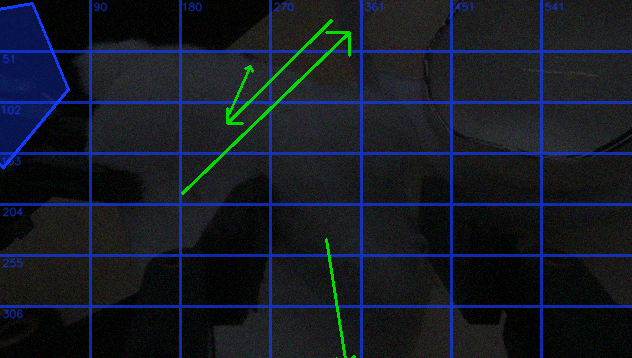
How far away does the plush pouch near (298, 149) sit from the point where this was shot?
The camera is 0.104 m from the plush pouch near (298, 149).
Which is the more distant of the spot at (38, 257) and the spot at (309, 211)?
The spot at (38, 257) is the farther one.
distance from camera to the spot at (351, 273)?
Maybe 0.104 m.
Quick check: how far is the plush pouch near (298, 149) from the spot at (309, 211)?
About 0.020 m apart.
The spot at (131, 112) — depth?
Roughly 0.114 m.
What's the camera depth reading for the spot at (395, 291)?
0.103 m from the camera.
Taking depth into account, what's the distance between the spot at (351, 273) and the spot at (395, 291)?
They're about 0.015 m apart.
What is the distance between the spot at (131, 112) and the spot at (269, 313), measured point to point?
approx 0.088 m
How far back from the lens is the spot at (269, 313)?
The spot at (269, 313) sits about 0.120 m away.
